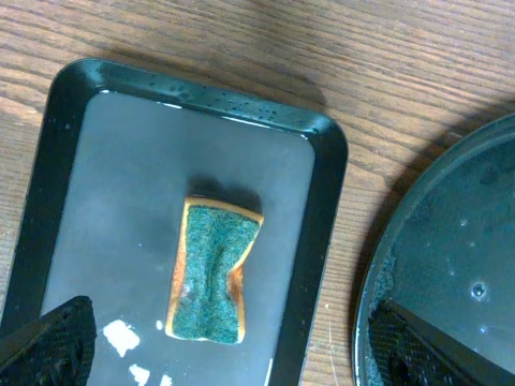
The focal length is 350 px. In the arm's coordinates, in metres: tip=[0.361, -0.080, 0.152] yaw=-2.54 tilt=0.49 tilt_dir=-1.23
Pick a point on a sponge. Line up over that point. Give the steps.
Sponge: pixel (220, 225)
Spot straight below the gripper: (204, 248)
Offset right in the picture ≈ 0.009 m
Offset up in the picture ≈ 0.015 m
Picture right, in the arm's axes = (cos(yaw), sin(yaw)) = (cos(-2.54), sin(-2.54)) = (-0.824, -0.566)
Picture up, in the arm's axes = (-sin(yaw), cos(yaw)) = (0.566, -0.824)
Move = offset right × picture right + offset up × picture up = 0.009 × (-0.824, -0.566) + 0.015 × (0.566, -0.824) = (0.001, -0.017) m
New position = tip + move = (0.361, -0.080) + (0.001, -0.017) = (0.362, -0.097) m
Length of the move = √(0.001² + (-0.017)²) = 0.017 m
Lined up already (within 0.02 m)? 0.017 < 0.02, so yes
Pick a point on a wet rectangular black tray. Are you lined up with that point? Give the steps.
Wet rectangular black tray: pixel (152, 138)
Spot straight below the gripper: (204, 248)
Offset right in the picture ≈ -0.036 m
Offset up in the picture ≈ 0.075 m
Picture right, in the arm's axes = (cos(yaw), sin(yaw)) = (cos(-2.54), sin(-2.54)) = (-0.824, -0.566)
Picture up, in the arm's axes = (-sin(yaw), cos(yaw)) = (0.566, -0.824)
Move = offset right × picture right + offset up × picture up = -0.036 × (-0.824, -0.566) + 0.075 × (0.566, -0.824) = (0.072, -0.041) m
New position = tip + move = (0.361, -0.080) + (0.072, -0.041) = (0.433, -0.121) m
Length of the move = √(0.072² + (-0.041)²) = 0.083 m
Lined up (within 0.02 m)? 0.083 ≥ 0.02, so no
